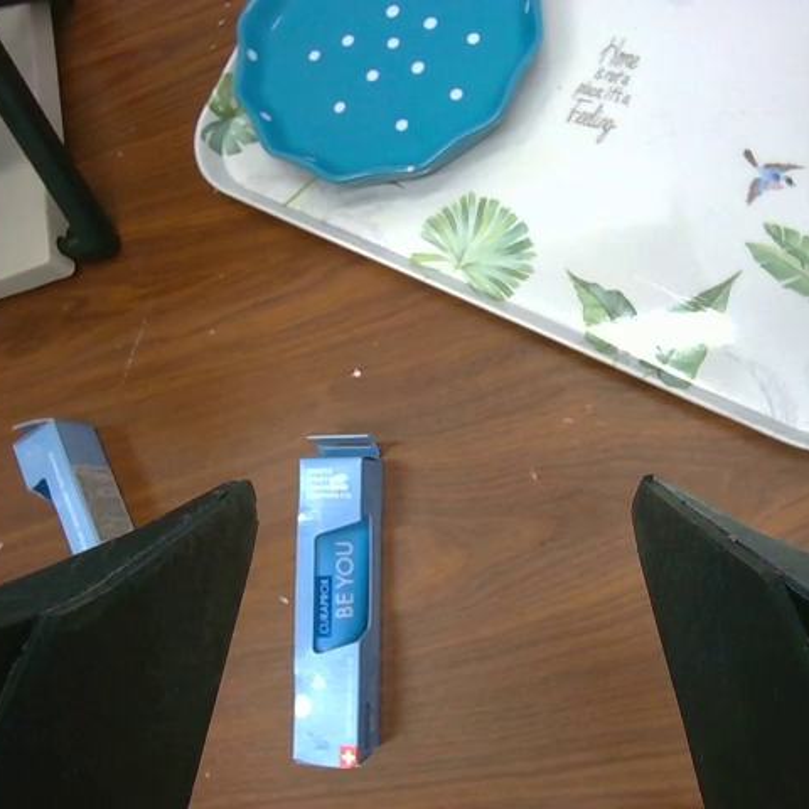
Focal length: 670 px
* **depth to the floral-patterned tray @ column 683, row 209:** 36.1 cm
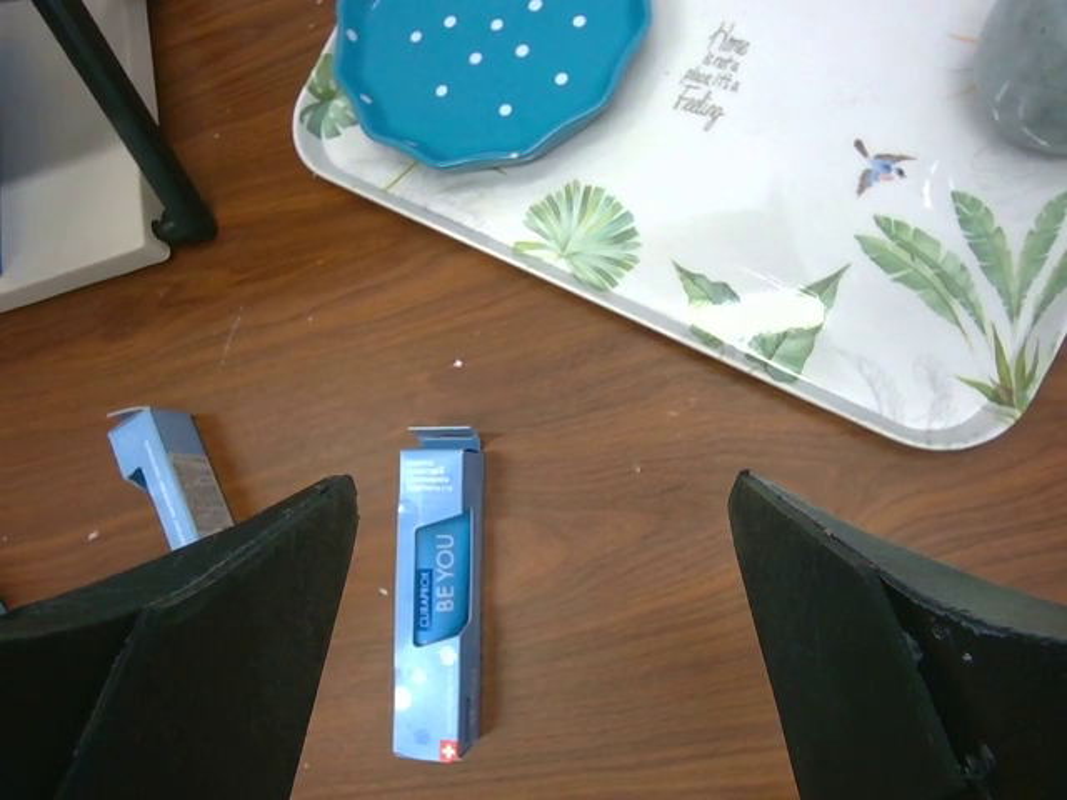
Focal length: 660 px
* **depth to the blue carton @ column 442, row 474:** 34.6 cm
